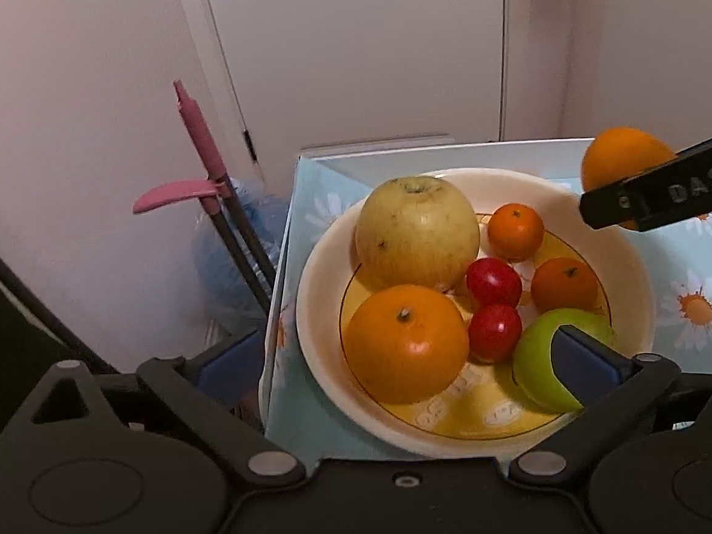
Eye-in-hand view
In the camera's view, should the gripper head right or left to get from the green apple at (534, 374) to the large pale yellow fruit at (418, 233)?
Left.
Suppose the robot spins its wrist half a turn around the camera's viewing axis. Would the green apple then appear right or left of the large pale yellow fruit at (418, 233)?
Left.
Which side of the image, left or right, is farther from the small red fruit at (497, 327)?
Left.
